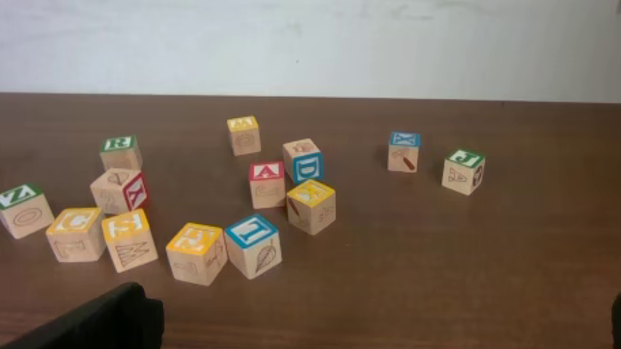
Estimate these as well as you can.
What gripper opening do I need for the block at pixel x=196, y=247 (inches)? 1.7 inches
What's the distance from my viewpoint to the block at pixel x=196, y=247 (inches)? 12.4 inches
